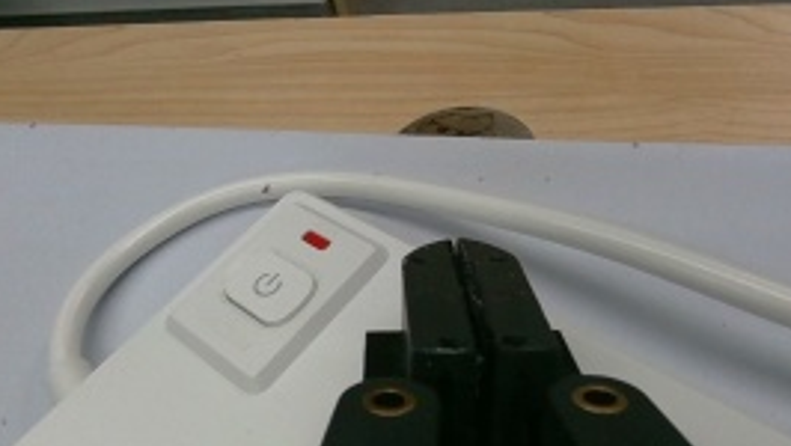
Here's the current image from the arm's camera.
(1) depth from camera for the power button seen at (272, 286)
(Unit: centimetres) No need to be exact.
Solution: 13 cm
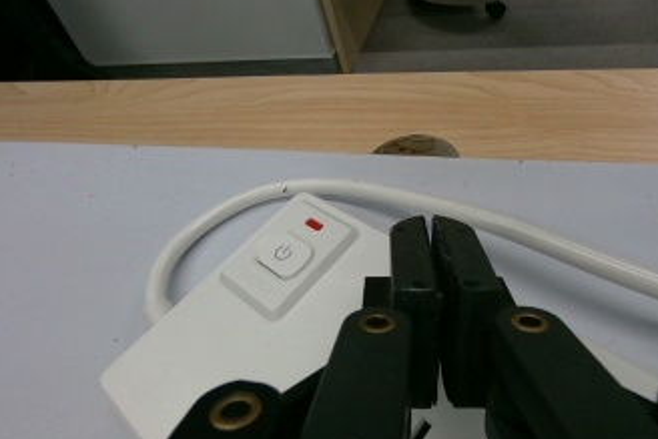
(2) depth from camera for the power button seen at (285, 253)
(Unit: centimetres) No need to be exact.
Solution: 13 cm
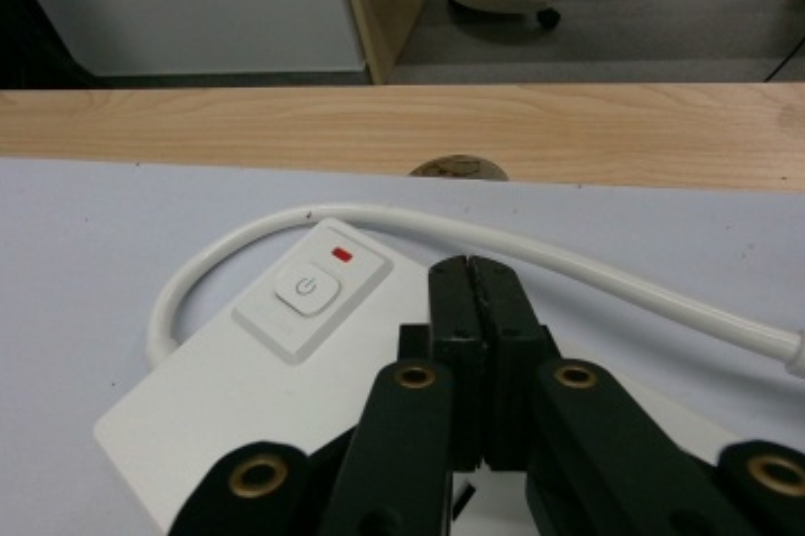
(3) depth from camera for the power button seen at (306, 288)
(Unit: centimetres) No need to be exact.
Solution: 13 cm
